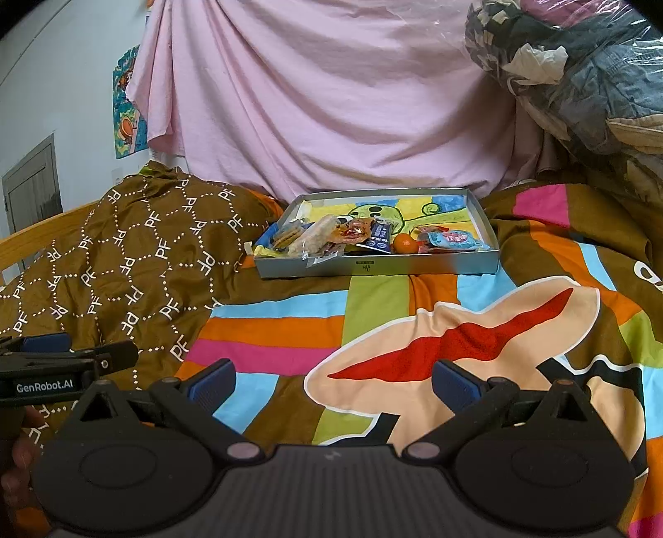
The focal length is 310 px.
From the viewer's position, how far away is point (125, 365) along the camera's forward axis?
0.523 feet

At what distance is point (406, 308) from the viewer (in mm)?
356

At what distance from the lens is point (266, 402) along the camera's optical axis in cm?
29.5

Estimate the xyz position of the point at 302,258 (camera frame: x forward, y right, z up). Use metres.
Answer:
(0.410, -0.042, 0.040)

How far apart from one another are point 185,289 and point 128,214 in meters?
0.218

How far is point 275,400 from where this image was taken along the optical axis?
0.297 metres

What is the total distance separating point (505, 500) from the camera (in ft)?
0.120

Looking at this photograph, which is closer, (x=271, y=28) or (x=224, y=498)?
(x=224, y=498)

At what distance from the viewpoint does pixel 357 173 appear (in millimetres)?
569

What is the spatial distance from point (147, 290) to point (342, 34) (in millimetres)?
610

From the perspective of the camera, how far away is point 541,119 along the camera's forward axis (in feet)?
1.234

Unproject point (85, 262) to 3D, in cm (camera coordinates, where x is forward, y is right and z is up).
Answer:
(38.1, -40.8, 4.2)

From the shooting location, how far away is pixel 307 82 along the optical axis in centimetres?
53.7

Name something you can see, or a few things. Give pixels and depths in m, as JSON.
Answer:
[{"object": "grey tray", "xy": [442, 262], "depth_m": 0.375}]

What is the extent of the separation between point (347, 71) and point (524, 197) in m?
0.427

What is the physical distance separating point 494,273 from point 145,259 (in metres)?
0.525

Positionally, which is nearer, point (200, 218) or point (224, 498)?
point (224, 498)

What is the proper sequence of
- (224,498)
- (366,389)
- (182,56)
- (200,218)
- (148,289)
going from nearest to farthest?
(224,498) → (366,389) → (148,289) → (200,218) → (182,56)
